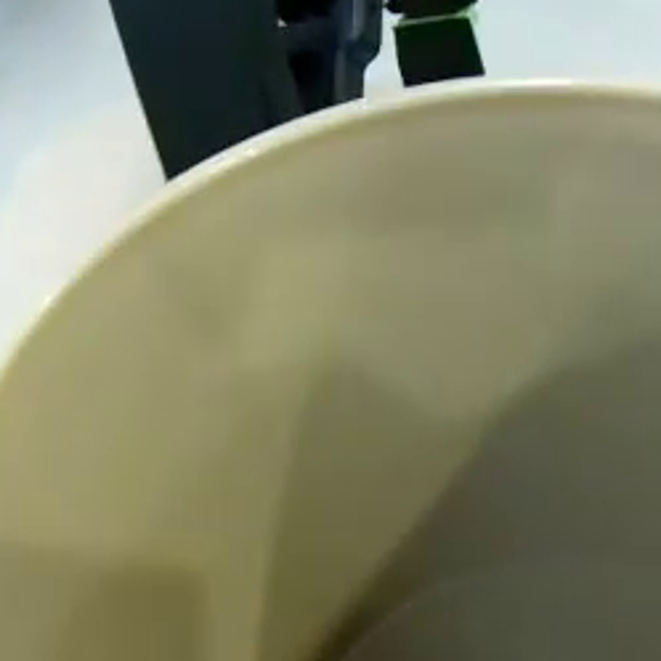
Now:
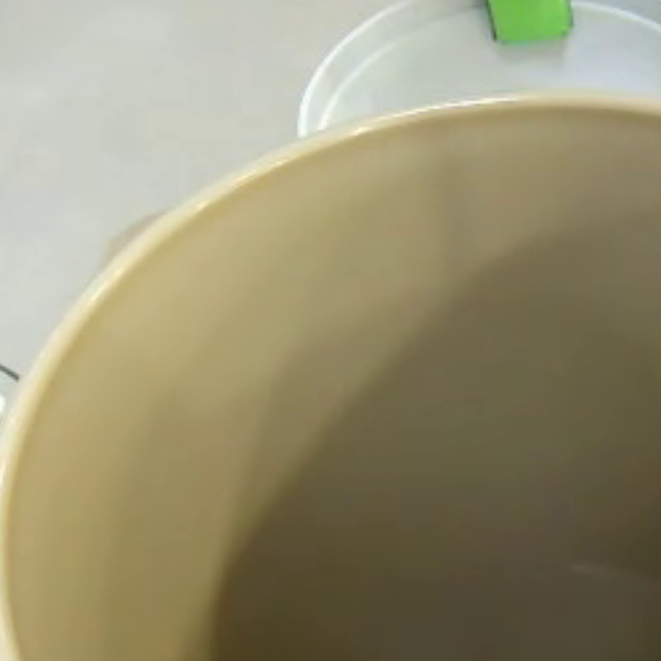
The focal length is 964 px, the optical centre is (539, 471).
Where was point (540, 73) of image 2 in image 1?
out of view
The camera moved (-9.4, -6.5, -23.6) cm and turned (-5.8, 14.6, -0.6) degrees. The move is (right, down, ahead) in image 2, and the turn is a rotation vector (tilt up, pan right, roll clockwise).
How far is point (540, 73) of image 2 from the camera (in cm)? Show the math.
Same point in image 1: out of view, so can't triangulate
Estimated depth ≈ 25.8 cm
